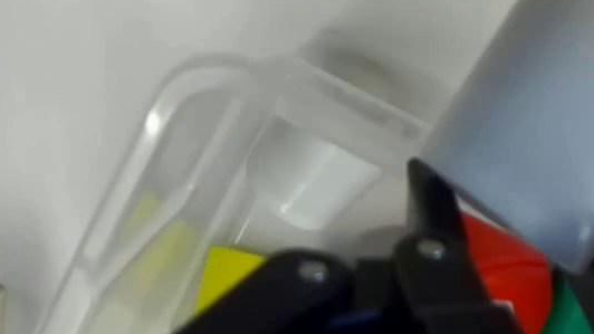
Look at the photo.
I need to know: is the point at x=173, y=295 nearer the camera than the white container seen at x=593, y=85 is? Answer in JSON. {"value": false}
